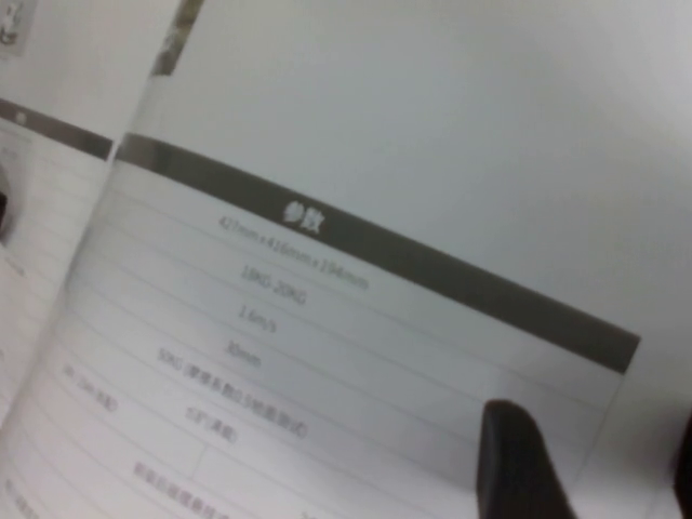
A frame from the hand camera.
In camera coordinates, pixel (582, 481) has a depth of 124 mm.
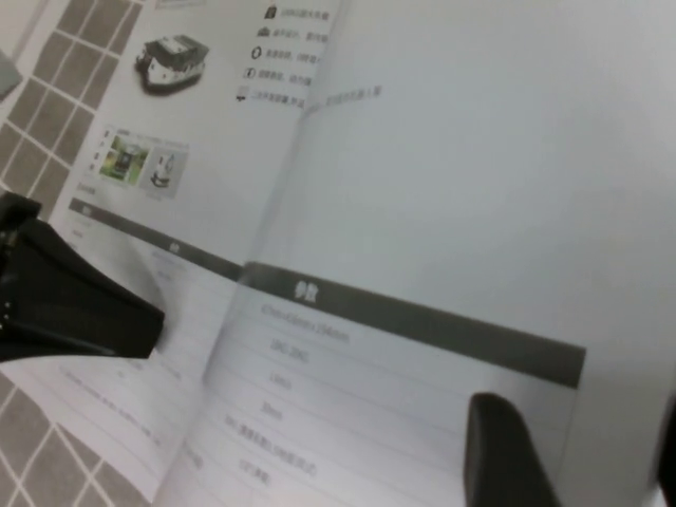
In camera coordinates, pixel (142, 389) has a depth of 304 mm.
